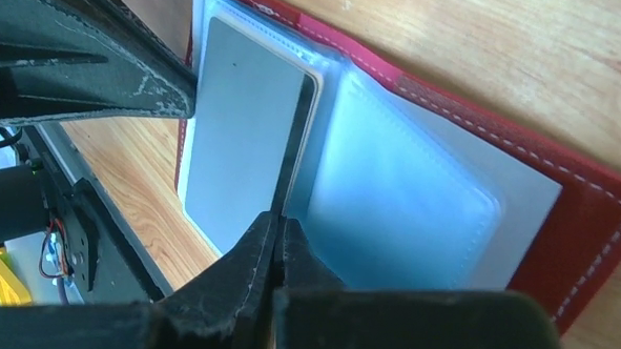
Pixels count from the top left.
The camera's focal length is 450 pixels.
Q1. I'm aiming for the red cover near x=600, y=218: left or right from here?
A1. right

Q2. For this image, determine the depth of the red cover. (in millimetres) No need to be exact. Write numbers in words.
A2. eighty-six millimetres

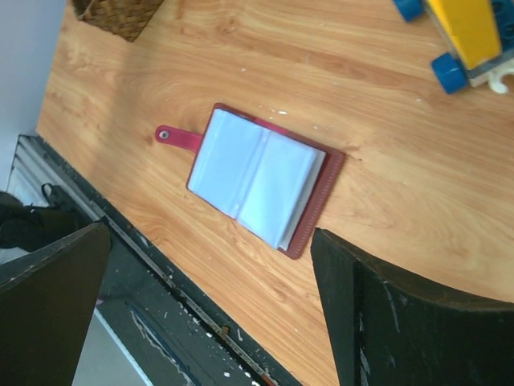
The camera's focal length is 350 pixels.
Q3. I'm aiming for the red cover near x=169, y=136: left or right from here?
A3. left

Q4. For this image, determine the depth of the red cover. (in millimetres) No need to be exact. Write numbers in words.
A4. three hundred eighty-eight millimetres

